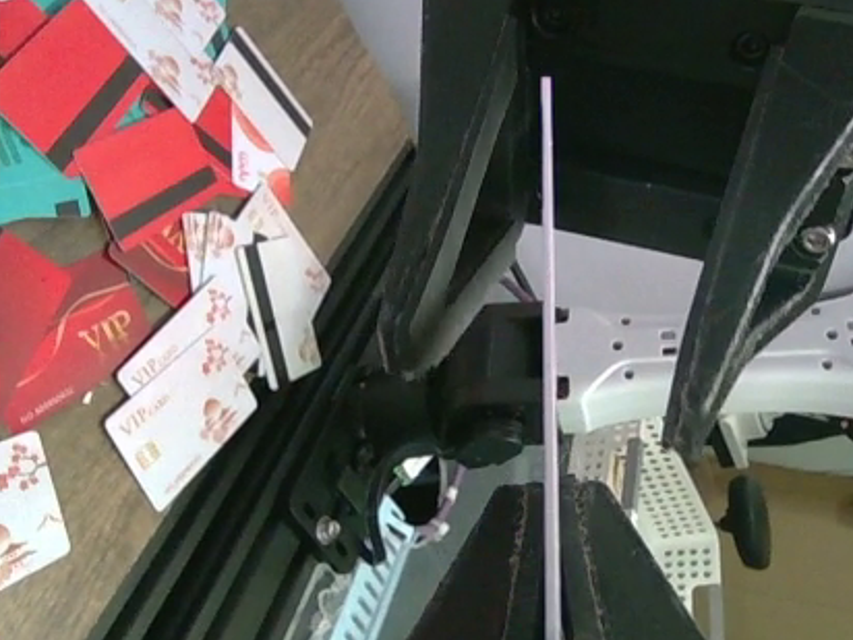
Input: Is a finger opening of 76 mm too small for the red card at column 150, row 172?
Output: No
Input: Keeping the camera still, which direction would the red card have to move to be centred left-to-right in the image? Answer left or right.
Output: Right
